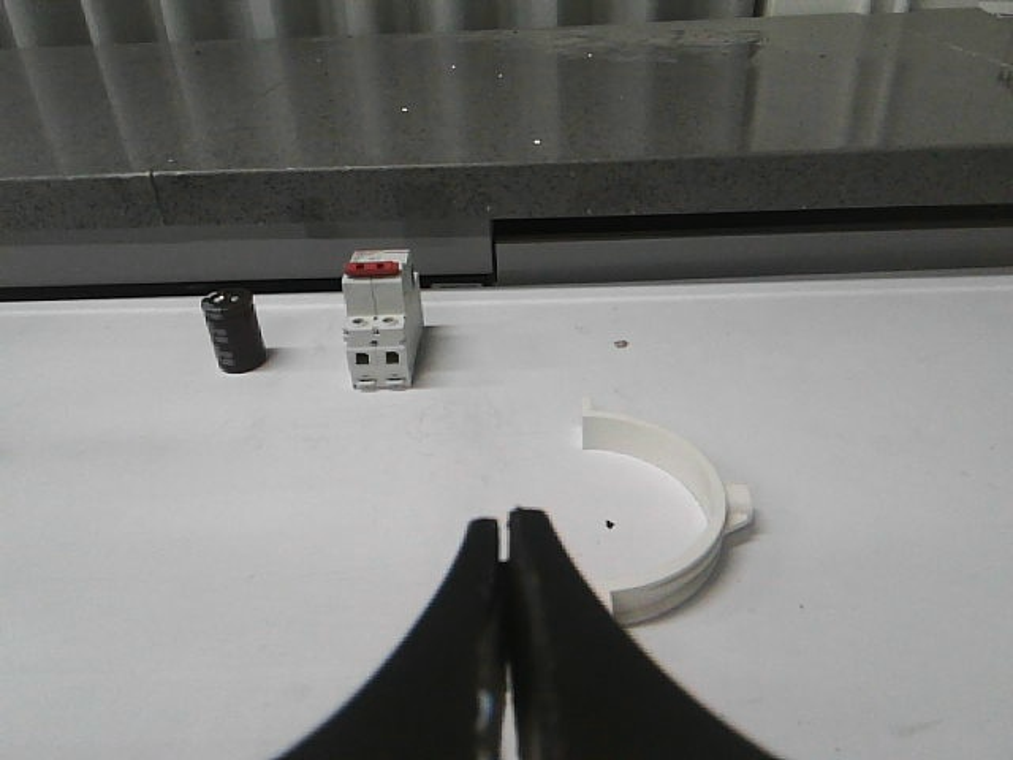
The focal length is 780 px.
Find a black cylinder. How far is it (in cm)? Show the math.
Position in the image: (230, 315)
Endpoints: (223, 289), (244, 371)
Apparent size = sqrt((244 - 223)^2 + (371 - 289)^2) = 85 px
True size ≈ 5.3 cm
Depth = focal length * true size / apparent size = 780 * 5.3 / 85 = 48.6 cm
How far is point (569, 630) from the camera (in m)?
0.08
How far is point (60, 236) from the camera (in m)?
0.57
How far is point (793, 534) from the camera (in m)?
0.35
